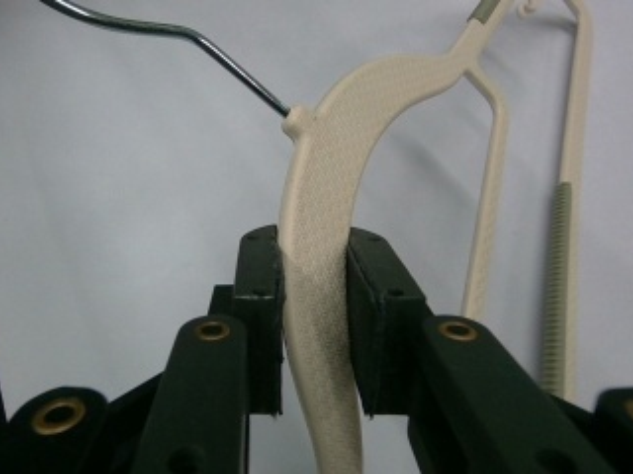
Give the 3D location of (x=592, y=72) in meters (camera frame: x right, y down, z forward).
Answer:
(0.142, -0.086, 0.237)

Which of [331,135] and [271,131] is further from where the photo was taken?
[271,131]

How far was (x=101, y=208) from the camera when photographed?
17.1 cm

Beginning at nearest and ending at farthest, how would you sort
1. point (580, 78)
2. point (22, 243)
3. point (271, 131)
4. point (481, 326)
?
point (481, 326)
point (22, 243)
point (271, 131)
point (580, 78)

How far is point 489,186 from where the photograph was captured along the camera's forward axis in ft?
0.625

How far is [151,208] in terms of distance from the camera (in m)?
0.173

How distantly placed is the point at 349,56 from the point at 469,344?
0.199 meters

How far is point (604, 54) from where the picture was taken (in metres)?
0.246

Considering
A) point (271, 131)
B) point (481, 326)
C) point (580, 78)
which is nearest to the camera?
point (481, 326)

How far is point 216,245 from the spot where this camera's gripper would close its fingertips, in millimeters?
65

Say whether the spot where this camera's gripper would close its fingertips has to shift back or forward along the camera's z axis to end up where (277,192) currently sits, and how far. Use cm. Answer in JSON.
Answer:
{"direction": "forward", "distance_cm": 6.9}

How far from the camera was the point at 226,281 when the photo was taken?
0.159 m

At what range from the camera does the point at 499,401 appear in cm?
5.5

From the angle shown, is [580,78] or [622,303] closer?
[622,303]

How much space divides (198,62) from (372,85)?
0.152 meters

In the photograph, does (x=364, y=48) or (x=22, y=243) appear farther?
(x=364, y=48)

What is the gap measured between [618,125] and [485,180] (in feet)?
0.262

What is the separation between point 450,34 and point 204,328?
0.777ft

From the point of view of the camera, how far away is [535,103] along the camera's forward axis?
22.2 cm

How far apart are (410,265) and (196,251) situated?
0.083 m

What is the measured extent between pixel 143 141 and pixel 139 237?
0.052 meters

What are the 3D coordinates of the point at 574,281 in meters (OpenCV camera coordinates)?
(0.096, 0.017, 0.170)

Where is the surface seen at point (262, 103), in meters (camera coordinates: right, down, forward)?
(-0.027, -0.065, 0.208)

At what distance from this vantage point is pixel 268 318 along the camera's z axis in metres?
0.072

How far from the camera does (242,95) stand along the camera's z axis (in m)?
0.210

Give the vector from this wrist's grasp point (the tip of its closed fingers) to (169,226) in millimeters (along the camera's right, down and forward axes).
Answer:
(-57, -11, 56)

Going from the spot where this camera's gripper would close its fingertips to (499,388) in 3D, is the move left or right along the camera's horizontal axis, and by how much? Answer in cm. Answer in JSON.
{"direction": "right", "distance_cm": 2.6}
